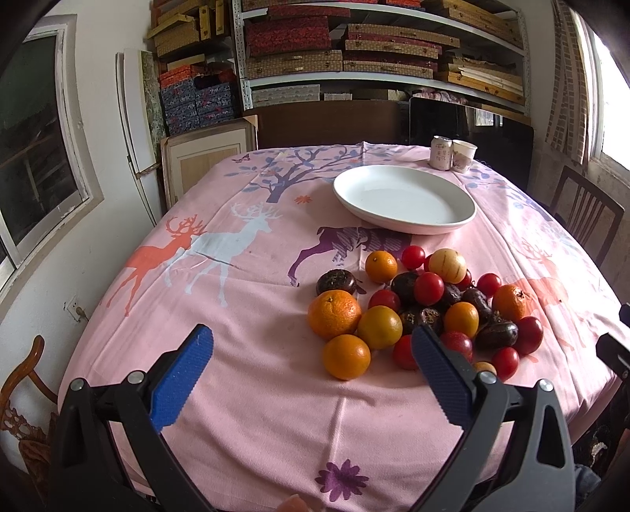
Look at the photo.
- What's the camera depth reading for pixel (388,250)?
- Pixel (388,250) sits about 315 mm away.
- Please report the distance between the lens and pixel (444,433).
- The depth is 123 mm.
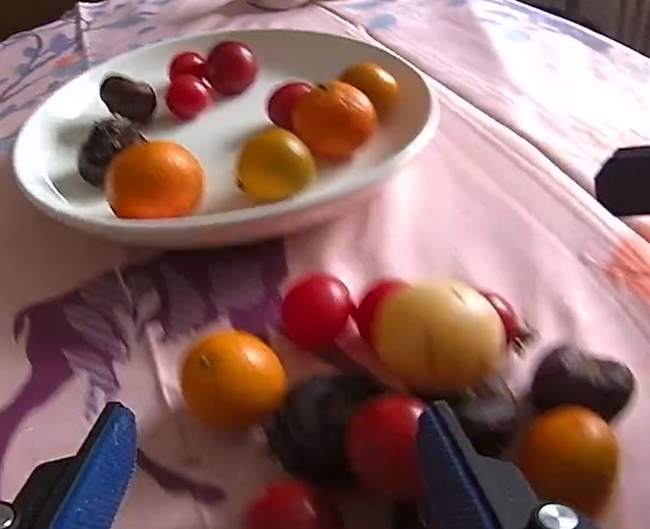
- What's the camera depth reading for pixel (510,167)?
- Pixel (510,167) sits about 302 mm away.
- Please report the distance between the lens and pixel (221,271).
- The depth is 249 mm.
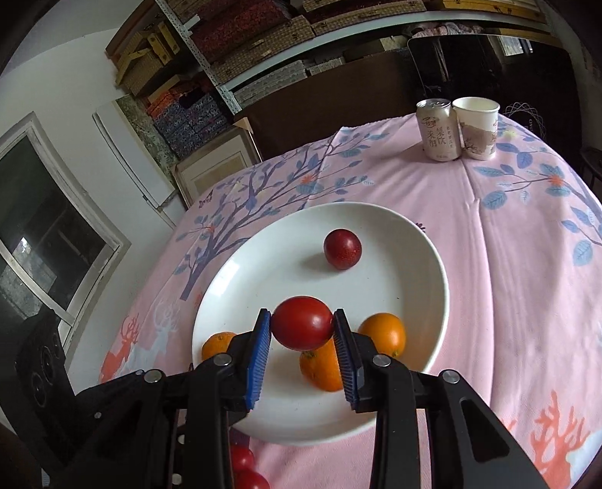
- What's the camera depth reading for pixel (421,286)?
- Pixel (421,286) sits about 177 mm away.
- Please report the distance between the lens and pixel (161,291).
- The depth is 400 mm.
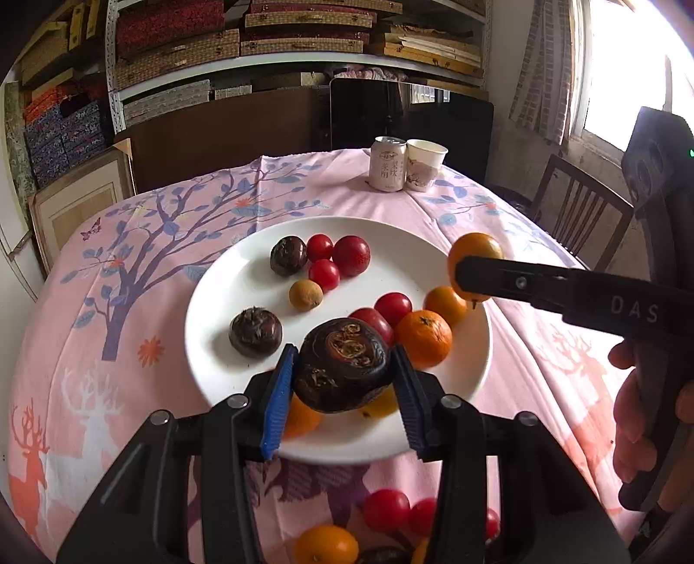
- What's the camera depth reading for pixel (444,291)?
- Pixel (444,291) sits about 216 mm away.
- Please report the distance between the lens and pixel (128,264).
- The depth is 285 mm.
